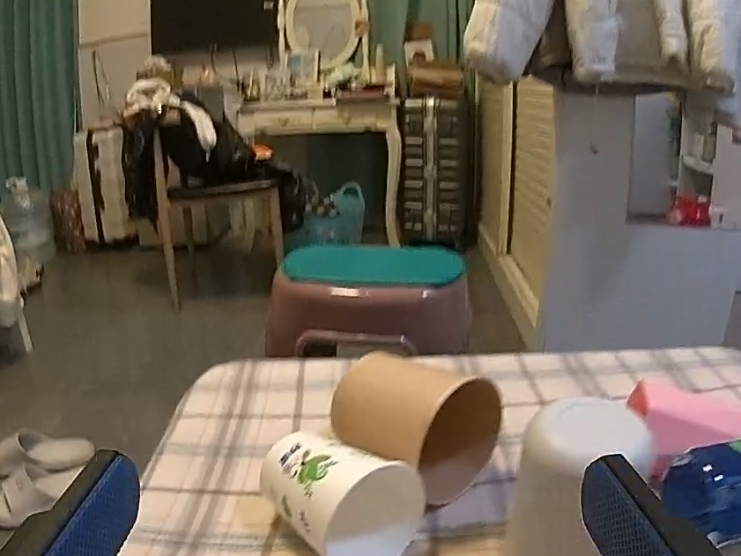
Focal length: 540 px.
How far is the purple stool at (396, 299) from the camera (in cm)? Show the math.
Actual size ≈ 32.1 cm
Edge pixels: (270, 301), (468, 299)
Size in pixels = sqrt((468 - 270)^2 + (301 - 299)^2) = 198 px
Depth = focal length * actual size / size in pixels = 540 * 32.1 / 198 = 87.5 cm
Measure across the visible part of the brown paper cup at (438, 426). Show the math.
Actual size ≈ 11.5 cm
Edge pixels: (354, 365), (486, 462)
Size in pixels = sqrt((486 - 354)^2 + (462 - 365)^2) = 164 px
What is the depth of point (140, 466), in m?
1.121
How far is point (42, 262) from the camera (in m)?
2.485
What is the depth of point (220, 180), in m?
1.826
